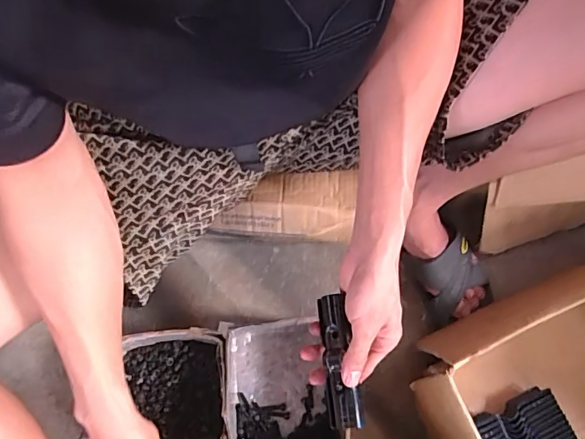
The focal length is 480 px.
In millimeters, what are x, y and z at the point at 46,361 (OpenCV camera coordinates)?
(-339, 196, 659)

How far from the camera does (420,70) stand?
413mm

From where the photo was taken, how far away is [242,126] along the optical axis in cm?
45.1

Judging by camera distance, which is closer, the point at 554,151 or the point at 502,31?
the point at 502,31

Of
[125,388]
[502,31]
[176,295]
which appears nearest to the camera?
[502,31]

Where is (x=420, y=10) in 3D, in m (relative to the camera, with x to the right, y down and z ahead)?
(0.103, -0.168, 0.398)

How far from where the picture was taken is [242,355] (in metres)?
0.65

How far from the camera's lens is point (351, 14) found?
0.35m

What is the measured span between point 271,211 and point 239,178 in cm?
11.1

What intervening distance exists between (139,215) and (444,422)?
41.5cm

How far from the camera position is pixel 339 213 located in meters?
0.60

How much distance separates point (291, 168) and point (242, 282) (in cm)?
21.6

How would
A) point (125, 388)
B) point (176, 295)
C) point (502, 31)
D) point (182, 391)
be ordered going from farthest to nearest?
point (176, 295) → point (182, 391) → point (125, 388) → point (502, 31)

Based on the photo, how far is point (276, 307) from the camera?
0.68m

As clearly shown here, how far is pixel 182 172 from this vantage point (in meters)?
0.48

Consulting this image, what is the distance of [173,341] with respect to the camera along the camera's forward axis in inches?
23.95

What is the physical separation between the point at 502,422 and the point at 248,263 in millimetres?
401

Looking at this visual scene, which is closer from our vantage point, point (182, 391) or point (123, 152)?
point (123, 152)

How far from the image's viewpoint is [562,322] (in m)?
0.65

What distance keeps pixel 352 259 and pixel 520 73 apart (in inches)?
8.62

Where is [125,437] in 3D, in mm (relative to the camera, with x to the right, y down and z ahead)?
(-161, 210, 453)

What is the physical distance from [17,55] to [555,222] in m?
0.67

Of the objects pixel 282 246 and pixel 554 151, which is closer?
pixel 554 151
